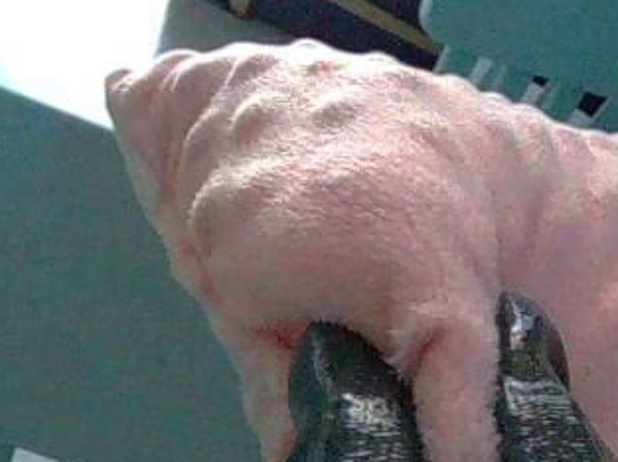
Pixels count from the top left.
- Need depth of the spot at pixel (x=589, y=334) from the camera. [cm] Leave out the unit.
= 12.0
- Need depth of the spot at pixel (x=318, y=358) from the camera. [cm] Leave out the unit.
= 8.0
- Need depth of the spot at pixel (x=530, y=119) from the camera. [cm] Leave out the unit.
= 14.5
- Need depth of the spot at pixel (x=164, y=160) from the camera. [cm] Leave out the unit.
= 16.0
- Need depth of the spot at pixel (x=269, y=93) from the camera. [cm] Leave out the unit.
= 12.8
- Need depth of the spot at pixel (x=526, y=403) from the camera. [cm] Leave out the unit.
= 7.0
